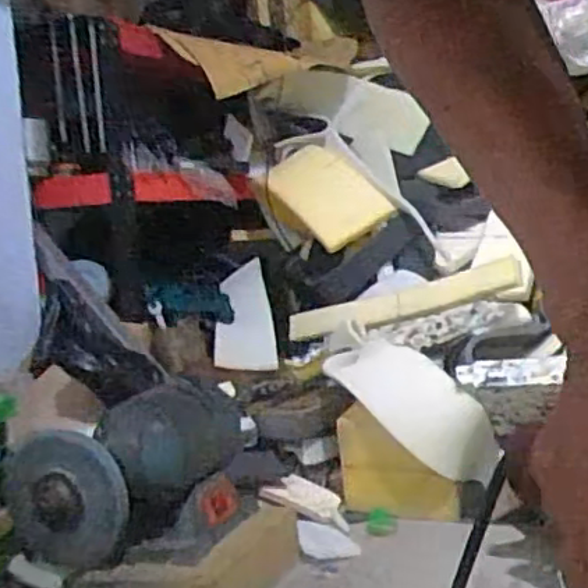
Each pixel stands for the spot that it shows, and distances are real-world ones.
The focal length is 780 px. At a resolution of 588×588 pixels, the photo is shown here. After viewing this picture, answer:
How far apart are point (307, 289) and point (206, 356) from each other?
335 millimetres

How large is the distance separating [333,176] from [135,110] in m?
0.48

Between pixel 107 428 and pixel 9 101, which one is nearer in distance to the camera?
pixel 107 428

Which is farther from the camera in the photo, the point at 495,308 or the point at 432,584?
the point at 495,308

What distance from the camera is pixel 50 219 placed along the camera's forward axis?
180.4cm

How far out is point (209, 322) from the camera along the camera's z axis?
5.695 feet

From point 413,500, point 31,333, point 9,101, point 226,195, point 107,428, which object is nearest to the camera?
point 107,428

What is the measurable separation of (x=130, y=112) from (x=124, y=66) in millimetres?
115

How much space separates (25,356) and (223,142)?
0.75m

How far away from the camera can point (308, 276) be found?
186.9 centimetres

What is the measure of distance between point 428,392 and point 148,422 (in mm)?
536

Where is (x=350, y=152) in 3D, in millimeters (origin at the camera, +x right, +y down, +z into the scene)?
(138, -346, 1892)

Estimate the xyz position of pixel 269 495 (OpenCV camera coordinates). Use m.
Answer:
(-0.038, 0.329, 1.312)

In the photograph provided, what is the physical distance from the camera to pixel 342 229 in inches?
71.30

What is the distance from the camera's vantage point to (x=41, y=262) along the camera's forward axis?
1.72 meters

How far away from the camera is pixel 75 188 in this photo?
174.1cm

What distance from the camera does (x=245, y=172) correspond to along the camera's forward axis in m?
1.97

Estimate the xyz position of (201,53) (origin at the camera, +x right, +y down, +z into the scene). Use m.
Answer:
(-0.208, -0.541, 1.751)

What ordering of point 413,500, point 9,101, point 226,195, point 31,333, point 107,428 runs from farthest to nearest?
point 226,195 → point 9,101 → point 31,333 → point 413,500 → point 107,428

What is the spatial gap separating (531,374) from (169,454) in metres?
0.51

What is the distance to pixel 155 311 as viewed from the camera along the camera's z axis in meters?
1.72

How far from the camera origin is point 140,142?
68.76 inches
